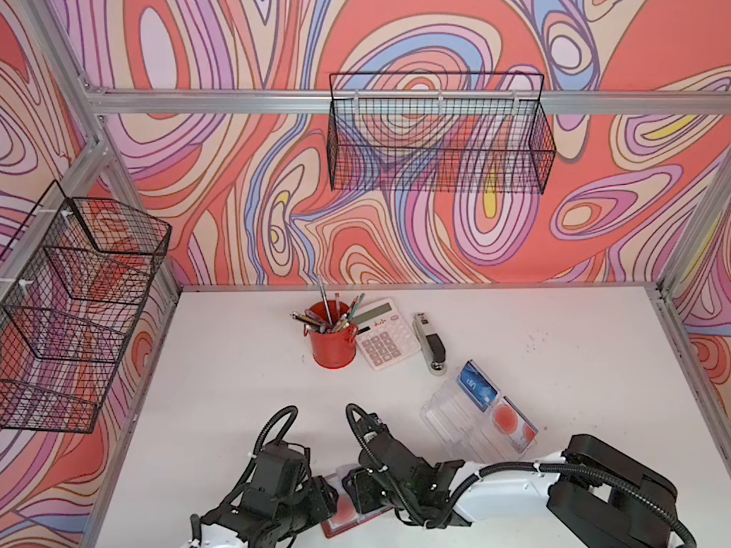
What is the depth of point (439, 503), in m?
0.66
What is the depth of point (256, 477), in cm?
68.6
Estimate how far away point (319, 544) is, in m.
0.86
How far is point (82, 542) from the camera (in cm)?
90.4
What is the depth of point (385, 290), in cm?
127.1
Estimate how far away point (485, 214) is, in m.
1.14
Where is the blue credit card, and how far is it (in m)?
(473, 381), 0.955 m
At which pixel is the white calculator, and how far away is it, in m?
(390, 341), 1.114 m
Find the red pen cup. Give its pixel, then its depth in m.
(331, 330), 0.987 m
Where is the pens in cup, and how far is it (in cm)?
(330, 320), 105.6 cm
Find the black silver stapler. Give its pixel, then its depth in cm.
(435, 349), 105.9 cm
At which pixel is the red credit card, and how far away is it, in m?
(508, 418), 0.902 m
